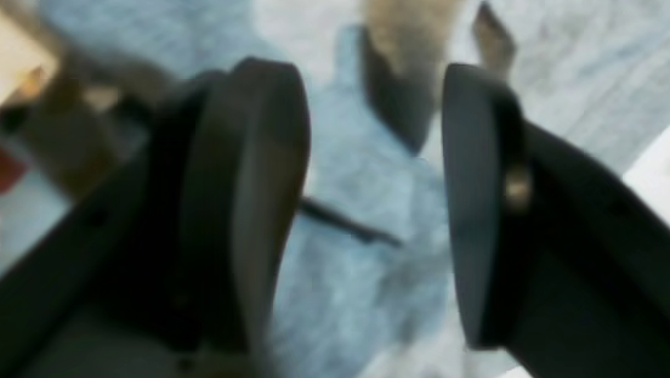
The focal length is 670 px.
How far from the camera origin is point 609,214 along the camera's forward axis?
7.7 centimetres

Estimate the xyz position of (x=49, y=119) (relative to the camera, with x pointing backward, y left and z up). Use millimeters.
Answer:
(-151, 64, 16)

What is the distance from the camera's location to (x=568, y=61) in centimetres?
21.3

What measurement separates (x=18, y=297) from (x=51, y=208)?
0.09 m

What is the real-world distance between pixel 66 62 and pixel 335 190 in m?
0.07

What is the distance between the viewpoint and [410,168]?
188mm

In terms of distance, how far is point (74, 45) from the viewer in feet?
0.49

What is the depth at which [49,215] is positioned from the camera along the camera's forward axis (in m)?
0.16

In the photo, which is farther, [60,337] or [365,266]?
[365,266]

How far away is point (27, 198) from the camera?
0.505 ft

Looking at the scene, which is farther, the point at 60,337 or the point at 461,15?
the point at 461,15

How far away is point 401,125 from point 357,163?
0.69 inches

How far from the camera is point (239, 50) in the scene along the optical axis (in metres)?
0.17

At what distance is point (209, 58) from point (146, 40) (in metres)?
0.02

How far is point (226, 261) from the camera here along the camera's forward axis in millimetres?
82

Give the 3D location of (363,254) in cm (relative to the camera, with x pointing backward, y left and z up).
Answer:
(-18.9, -0.8, -1.8)

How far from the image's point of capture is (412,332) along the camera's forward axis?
0.674 ft

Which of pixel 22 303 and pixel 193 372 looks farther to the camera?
pixel 193 372

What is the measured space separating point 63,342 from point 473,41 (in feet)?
0.51

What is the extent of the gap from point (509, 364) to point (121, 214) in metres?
0.19

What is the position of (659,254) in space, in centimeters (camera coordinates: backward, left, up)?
(-7.1, -3.5, -0.7)
